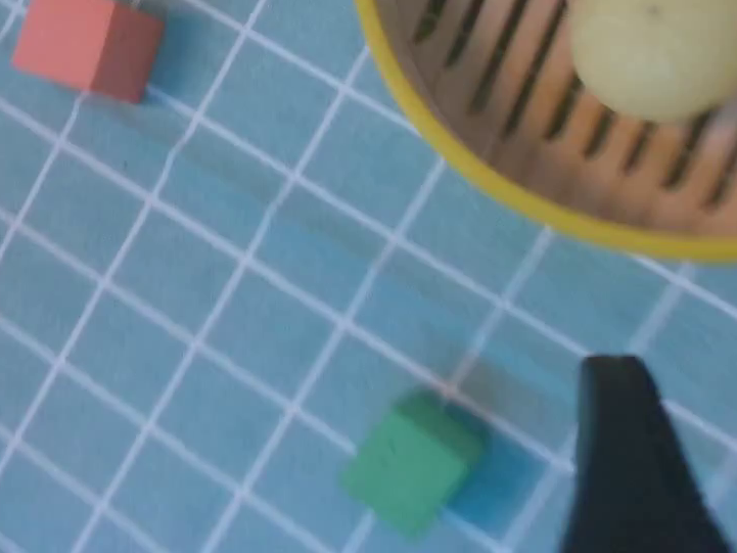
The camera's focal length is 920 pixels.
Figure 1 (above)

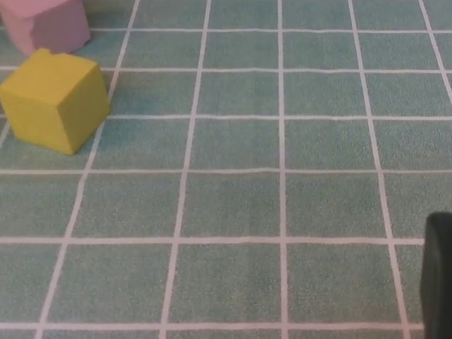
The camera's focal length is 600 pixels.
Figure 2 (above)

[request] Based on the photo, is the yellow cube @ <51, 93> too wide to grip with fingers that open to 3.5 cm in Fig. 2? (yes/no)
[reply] Yes.
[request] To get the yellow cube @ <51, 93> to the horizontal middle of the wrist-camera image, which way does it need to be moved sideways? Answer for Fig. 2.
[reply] Right.
